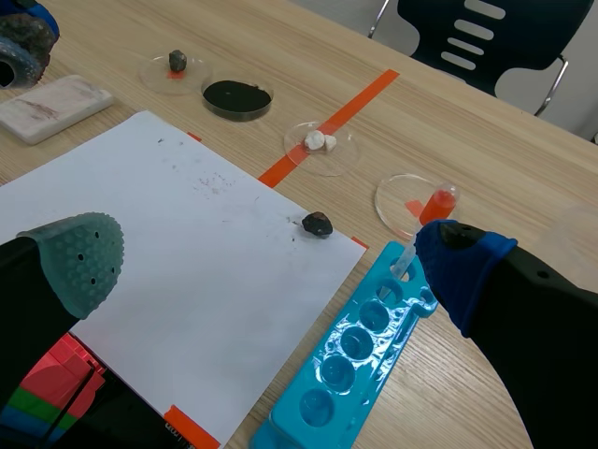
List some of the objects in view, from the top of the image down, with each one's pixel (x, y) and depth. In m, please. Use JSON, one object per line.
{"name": "black rock", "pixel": [31, 34], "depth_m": 0.160}
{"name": "black chair", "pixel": [476, 42], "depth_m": 1.016}
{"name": "black rock", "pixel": [177, 60], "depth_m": 0.457}
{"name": "clear petri dish", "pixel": [155, 73], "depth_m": 0.465}
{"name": "petri dish with black powder", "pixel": [232, 96], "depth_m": 0.454}
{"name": "white stone", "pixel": [314, 140], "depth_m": 0.413}
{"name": "white stone", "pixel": [331, 141], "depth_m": 0.419}
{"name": "clear petri dish", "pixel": [346, 154], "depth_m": 0.426}
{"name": "clear petri dish", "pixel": [400, 199], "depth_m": 0.395}
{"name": "black rock", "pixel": [317, 224], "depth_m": 0.338}
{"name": "white paper sheet", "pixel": [219, 283], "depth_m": 0.305}
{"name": "blue test tube rack", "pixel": [328, 402], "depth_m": 0.198}

